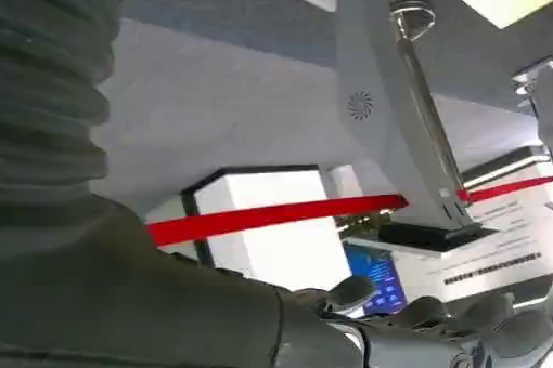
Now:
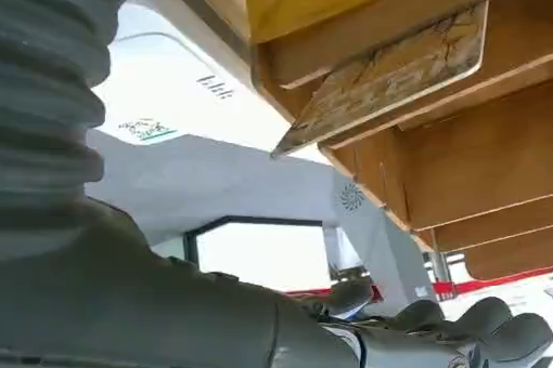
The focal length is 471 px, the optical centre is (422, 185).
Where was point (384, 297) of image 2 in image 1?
[408, 201]
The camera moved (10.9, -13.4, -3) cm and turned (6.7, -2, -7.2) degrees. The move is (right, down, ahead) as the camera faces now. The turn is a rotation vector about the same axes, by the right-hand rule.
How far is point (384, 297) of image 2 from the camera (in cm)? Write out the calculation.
In image 1: (408, 201)
Lens distortion: small
With the camera's turn undone = (408, 201) rotated by (-6.7, 2, 7.2) degrees = (419, 256)
Parallax in y = 256 − 297 = -41 px
Pixels from centre = 256 − 185 = 71 px
Depth = (focal length × move down − pixels from centre × move ahead) ÷ parallax = (471 × (-13.4) − 71 × (-3)) ÷ (-41) = (-6311.4 − (-213)) ÷ (-41) = -6098.4 ÷ (-41) = 148.7 cm
